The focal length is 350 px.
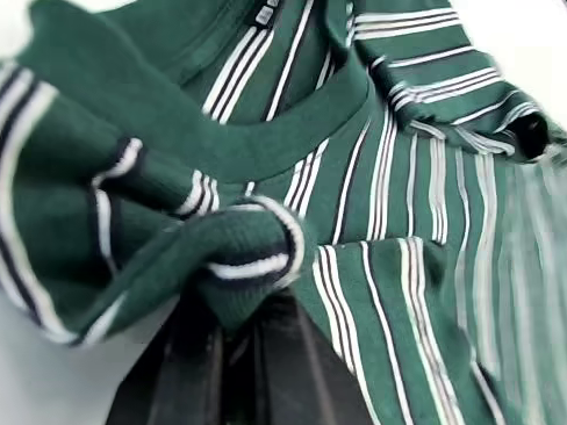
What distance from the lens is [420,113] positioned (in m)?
0.217

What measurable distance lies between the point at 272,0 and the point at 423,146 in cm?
11.7

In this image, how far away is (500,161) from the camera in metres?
0.279

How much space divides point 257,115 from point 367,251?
0.238 feet

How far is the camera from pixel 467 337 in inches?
7.12

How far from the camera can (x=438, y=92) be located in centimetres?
23.6

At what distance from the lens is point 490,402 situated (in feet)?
0.564

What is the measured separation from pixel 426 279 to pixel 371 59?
4.75 inches

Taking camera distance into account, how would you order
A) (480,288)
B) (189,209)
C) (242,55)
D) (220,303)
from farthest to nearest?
1. (480,288)
2. (242,55)
3. (189,209)
4. (220,303)

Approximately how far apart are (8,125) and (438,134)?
0.221 metres

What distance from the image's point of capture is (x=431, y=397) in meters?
0.147

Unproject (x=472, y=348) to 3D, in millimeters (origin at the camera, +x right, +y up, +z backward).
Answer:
(92, -67, -178)

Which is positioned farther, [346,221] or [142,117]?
[346,221]

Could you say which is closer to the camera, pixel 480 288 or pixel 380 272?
pixel 380 272

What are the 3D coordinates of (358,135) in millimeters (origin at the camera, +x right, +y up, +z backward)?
(35, 37, -176)

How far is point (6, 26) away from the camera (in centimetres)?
10.2

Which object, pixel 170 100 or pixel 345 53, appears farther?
pixel 345 53

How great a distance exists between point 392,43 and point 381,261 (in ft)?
0.442

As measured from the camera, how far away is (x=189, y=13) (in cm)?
13.0

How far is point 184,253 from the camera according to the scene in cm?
6.4

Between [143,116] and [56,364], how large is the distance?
0.074 meters

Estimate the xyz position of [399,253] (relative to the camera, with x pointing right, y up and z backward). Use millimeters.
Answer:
(51, -19, -162)

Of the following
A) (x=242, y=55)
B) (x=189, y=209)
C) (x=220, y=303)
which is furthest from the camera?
(x=242, y=55)
